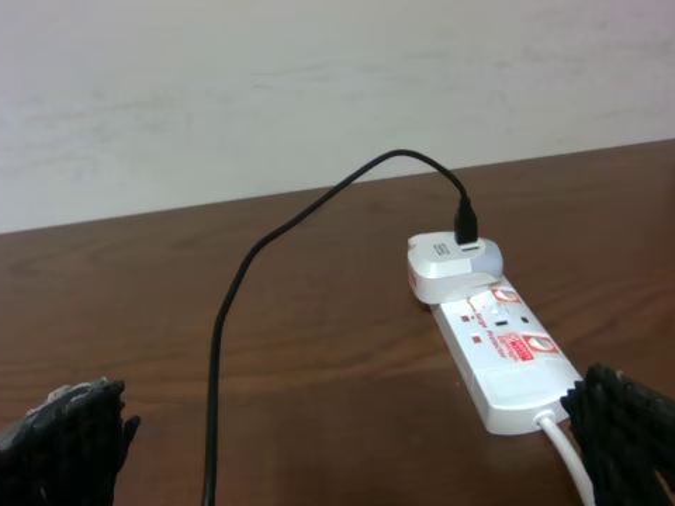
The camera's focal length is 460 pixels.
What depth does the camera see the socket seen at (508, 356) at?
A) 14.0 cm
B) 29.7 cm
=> B
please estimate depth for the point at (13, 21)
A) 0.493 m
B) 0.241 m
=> A
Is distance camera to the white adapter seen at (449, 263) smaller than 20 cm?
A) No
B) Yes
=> A
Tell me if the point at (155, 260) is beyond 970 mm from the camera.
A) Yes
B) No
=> B
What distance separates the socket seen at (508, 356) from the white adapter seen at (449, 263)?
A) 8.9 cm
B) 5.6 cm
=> A
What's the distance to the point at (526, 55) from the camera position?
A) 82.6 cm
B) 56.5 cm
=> B
